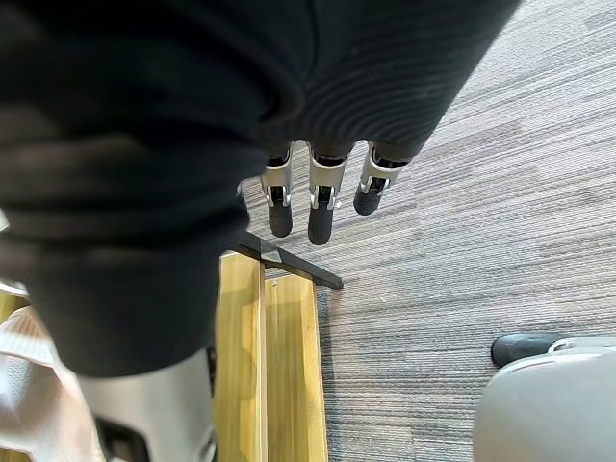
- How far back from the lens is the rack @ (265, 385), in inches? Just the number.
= 15.7
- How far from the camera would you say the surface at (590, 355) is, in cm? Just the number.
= 15.5
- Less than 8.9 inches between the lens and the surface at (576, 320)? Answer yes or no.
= no
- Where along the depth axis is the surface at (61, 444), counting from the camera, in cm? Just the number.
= 23.7
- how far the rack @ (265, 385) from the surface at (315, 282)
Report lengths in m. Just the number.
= 0.231
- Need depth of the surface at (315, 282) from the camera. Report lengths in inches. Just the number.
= 23.0
